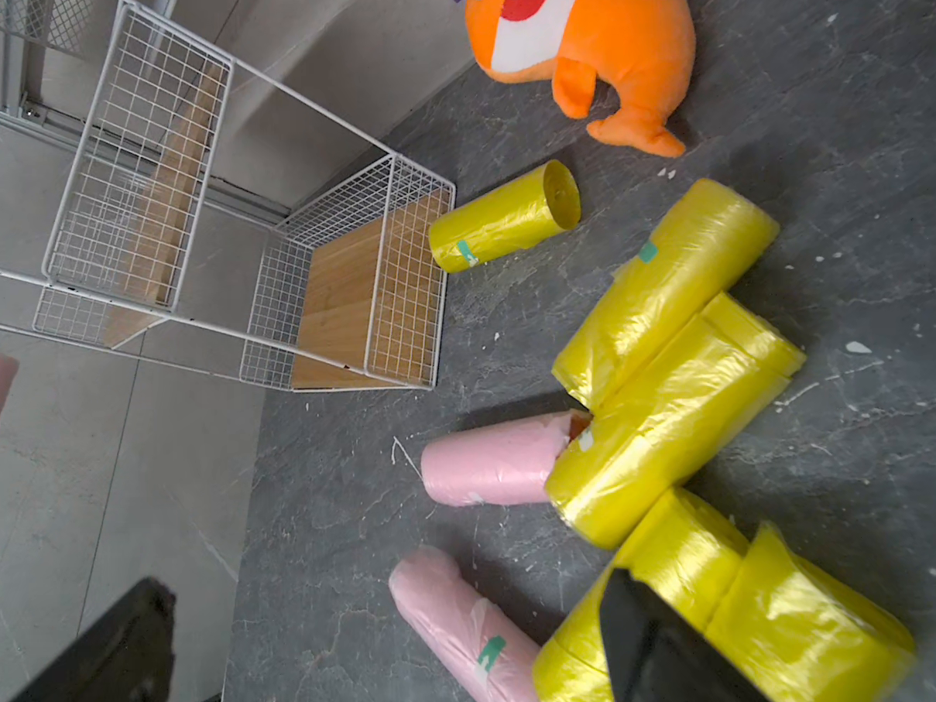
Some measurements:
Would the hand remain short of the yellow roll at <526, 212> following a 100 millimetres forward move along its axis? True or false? true
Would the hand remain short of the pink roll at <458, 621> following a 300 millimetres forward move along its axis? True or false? false
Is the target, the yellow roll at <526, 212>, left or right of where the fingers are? right
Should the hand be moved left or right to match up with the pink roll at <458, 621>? right
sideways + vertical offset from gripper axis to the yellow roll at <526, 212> right by 94 millimetres, down by 29 millimetres
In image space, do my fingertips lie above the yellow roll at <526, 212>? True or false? false
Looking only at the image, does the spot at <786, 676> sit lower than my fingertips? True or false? true
